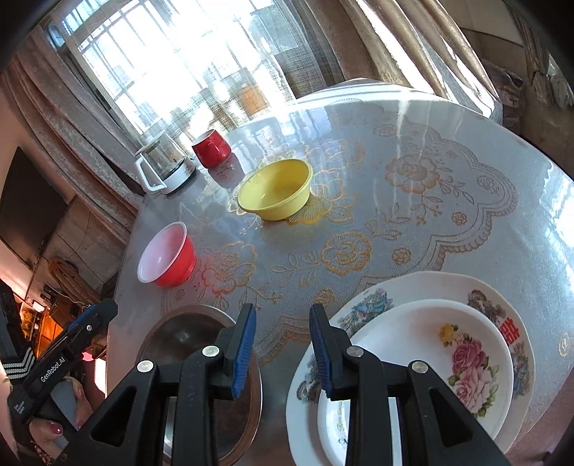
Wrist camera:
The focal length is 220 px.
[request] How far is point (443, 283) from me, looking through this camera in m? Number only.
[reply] 0.134
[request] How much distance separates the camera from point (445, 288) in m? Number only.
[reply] 0.132
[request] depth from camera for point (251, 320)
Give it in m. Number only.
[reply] 0.107
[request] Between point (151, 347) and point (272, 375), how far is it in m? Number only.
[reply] 0.142
